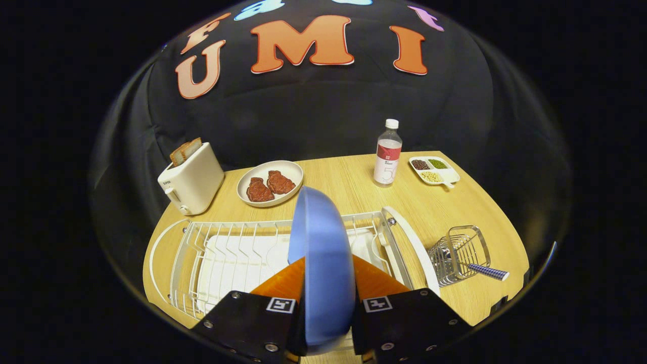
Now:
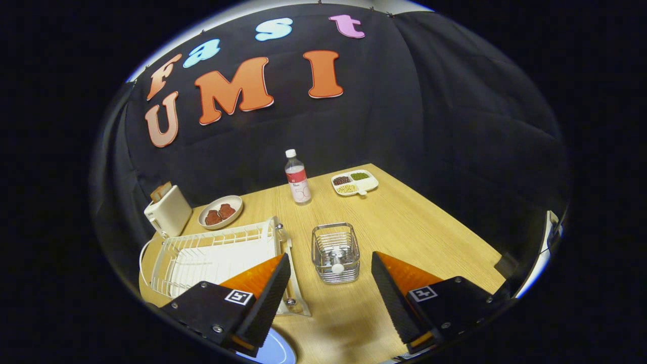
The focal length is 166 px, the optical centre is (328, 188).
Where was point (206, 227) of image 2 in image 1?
[251, 204]
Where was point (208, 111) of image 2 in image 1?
[265, 59]
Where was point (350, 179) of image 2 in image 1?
[429, 165]
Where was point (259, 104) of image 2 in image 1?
[335, 61]
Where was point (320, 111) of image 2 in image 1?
[401, 85]
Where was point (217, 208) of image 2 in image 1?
[264, 176]
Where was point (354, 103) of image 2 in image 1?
[435, 87]
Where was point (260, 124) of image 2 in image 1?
[332, 82]
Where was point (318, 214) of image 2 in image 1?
[407, 202]
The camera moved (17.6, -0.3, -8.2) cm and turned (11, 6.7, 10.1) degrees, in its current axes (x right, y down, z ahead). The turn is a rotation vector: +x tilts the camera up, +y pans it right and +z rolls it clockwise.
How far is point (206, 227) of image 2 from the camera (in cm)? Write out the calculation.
In image 1: (251, 204)
Lens distortion: too large to triangulate
Estimated depth ≈ 41.0 cm
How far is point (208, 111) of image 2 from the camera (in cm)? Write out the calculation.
In image 1: (265, 59)
Lens distortion: too large to triangulate
Estimated depth ≈ 48.7 cm
